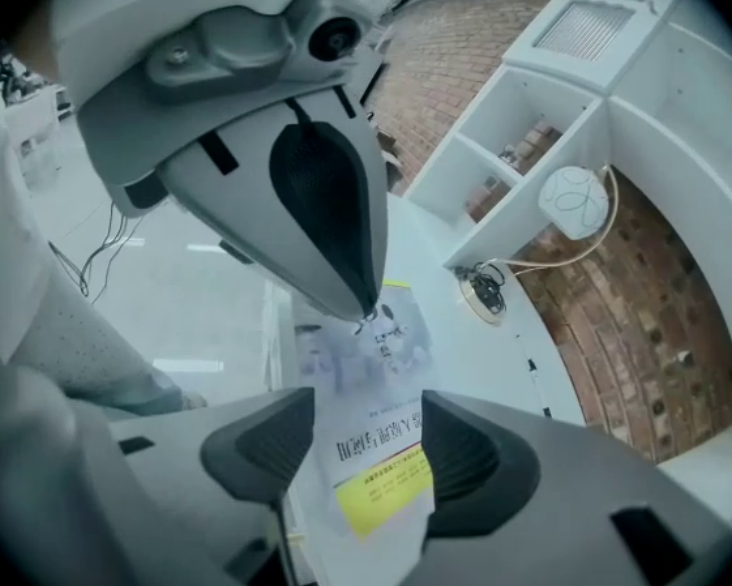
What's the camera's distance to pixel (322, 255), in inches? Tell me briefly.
About 3.7 in from the camera.
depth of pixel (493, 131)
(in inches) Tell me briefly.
Maybe 16.2 in.
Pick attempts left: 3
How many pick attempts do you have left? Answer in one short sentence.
I have 3 pick attempts left.
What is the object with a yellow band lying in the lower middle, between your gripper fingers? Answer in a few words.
A book with Chinese text
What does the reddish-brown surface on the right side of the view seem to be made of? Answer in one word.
Brick
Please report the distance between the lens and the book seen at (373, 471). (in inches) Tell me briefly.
Maybe 5.5 in.
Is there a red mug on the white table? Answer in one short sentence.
No, there is no red mug on the table.
